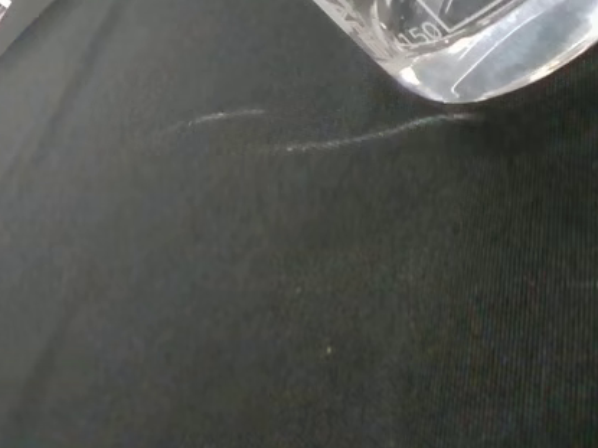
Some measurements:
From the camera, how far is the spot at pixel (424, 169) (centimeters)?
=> 16.1 cm
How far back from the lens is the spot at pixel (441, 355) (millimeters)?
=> 131 mm
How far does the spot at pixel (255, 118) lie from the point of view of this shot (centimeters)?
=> 22.7 cm
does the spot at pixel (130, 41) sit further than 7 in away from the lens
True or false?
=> True
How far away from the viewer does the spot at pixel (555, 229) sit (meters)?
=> 0.129 m
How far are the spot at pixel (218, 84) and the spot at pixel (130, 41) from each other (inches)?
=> 4.6 in
